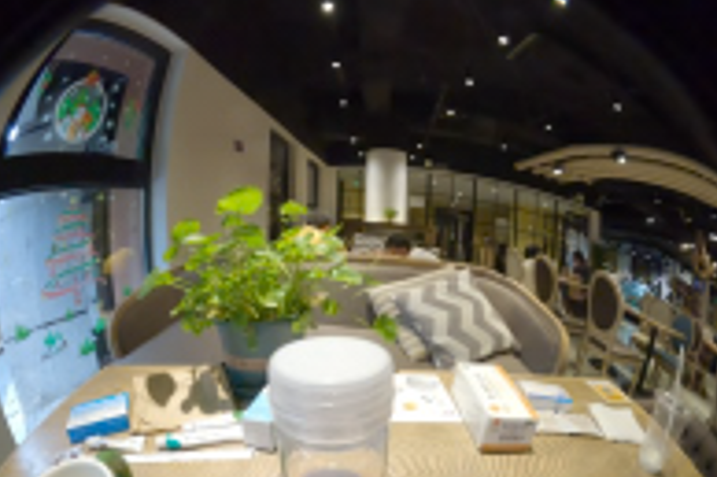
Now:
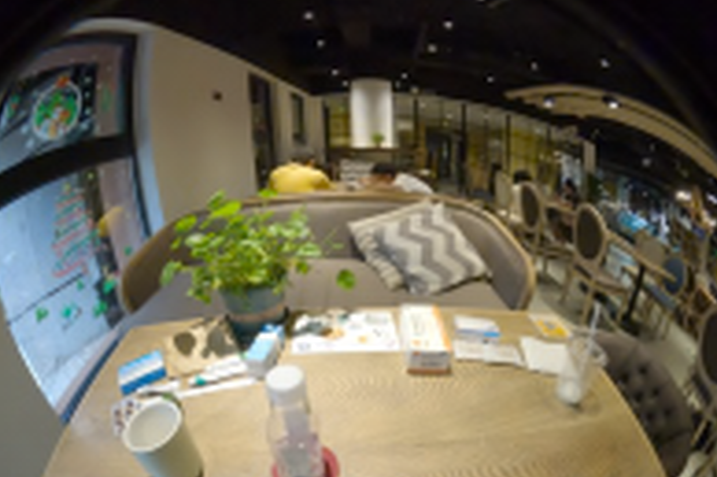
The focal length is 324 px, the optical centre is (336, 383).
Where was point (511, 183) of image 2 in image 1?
[523, 258]
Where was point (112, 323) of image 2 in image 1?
[101, 368]
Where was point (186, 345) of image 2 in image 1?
[162, 391]
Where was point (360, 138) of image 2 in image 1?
[373, 213]
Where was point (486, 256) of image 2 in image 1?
[513, 328]
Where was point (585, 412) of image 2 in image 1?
out of view
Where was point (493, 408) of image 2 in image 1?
out of view
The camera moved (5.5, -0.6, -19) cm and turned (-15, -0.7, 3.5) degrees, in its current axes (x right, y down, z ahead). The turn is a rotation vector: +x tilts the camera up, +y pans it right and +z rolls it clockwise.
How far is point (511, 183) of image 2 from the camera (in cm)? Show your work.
Same point in image 1: (523, 258)
Lens distortion: too large to triangulate
Estimated depth ~ 287.1 cm
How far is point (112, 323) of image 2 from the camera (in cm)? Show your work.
Same point in image 1: (101, 368)
Lens distortion: too large to triangulate
Estimated depth ~ 135.7 cm
